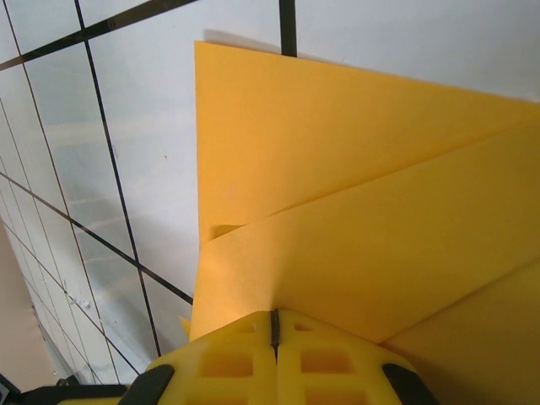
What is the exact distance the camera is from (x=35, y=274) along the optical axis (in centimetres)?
44.6

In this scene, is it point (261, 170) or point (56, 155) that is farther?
point (56, 155)

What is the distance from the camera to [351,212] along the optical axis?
2.63 inches

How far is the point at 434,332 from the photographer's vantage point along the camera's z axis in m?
0.06

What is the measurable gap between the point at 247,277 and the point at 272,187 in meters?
0.03

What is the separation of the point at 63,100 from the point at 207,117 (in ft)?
0.38

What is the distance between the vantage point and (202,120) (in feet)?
0.29

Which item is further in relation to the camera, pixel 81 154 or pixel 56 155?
pixel 56 155

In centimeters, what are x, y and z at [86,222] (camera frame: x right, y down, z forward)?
(-11.0, 1.0, 19.9)

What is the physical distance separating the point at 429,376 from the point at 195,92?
0.282ft

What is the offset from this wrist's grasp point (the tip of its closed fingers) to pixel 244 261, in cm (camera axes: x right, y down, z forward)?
(-0.9, -1.8, 0.2)

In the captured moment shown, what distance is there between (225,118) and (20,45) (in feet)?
0.57

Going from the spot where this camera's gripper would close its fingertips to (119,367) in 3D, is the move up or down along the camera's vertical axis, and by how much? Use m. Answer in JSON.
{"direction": "down", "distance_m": 0.093}

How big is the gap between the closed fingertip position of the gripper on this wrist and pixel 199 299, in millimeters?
39

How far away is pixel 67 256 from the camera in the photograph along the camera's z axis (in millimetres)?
266

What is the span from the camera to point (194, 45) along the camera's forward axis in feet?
0.27

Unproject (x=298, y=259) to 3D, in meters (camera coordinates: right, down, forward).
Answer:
(0.007, 0.013, 0.081)

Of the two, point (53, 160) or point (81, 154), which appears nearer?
point (81, 154)

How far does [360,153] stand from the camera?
0.201ft

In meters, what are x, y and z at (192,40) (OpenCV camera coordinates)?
(-0.019, -0.042, 0.084)

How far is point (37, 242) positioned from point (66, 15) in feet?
0.98

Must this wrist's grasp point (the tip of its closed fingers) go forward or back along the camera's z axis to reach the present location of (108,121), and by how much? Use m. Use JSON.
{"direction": "forward", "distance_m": 0.041}

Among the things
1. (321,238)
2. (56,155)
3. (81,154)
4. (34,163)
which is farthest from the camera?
(34,163)

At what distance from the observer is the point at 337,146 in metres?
0.06

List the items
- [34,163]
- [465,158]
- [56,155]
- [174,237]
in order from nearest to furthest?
[465,158] < [174,237] < [56,155] < [34,163]

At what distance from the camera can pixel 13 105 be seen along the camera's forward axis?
0.24 meters

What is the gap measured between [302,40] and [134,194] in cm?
10.1
